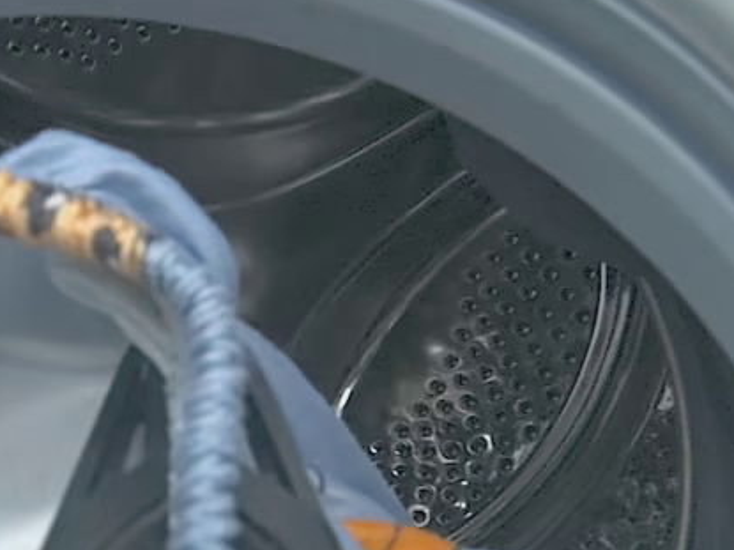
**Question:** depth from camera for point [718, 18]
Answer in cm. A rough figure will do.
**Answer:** 13

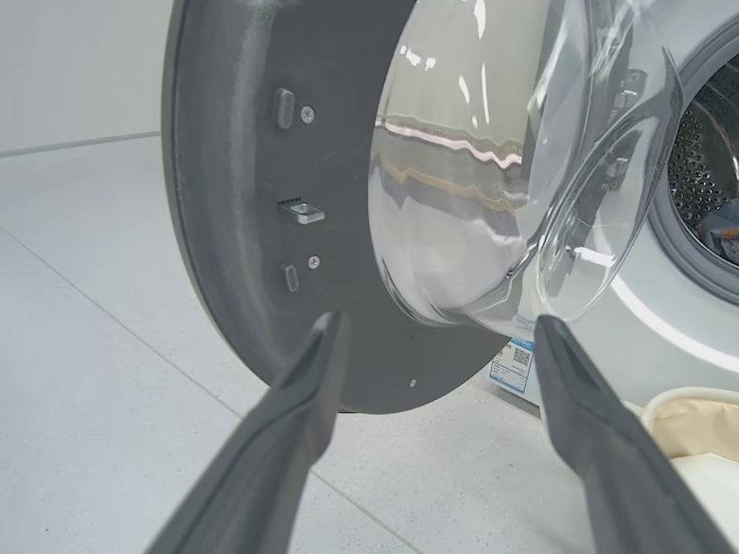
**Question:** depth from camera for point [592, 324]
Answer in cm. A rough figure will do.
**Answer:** 60

